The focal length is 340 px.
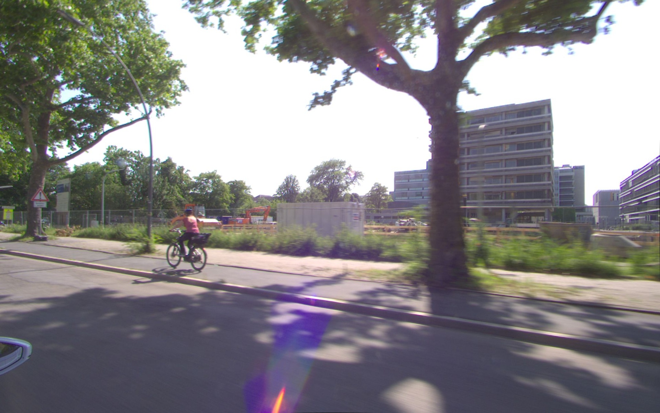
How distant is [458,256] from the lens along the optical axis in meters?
7.64

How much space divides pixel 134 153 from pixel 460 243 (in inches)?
2298

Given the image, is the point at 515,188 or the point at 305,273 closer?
the point at 305,273

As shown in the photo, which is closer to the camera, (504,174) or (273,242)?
(273,242)

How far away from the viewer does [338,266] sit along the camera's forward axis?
34.0 feet

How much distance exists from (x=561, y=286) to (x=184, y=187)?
58.9 meters

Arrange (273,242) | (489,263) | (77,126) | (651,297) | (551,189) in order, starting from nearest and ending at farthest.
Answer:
(651,297)
(489,263)
(273,242)
(77,126)
(551,189)

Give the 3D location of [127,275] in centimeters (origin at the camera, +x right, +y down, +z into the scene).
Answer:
(-557, 165, 927)

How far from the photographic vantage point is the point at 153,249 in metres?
14.2

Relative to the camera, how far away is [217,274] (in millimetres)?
9130

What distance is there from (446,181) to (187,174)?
6108 cm

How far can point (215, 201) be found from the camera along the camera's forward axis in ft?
202

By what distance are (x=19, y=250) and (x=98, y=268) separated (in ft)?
24.9

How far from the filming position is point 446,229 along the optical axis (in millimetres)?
7721

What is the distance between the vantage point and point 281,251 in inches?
563

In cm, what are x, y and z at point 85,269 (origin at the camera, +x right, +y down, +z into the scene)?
(-735, 163, 1012)

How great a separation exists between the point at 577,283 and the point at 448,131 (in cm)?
449

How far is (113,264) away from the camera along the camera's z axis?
34.9ft

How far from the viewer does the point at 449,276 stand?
7.45m

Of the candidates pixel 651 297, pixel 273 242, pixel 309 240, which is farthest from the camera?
pixel 273 242

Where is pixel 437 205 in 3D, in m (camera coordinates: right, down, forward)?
(2.49, -0.15, 7.86)

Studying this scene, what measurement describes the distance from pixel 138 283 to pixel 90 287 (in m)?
0.97

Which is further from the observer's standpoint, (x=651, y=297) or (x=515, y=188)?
(x=515, y=188)
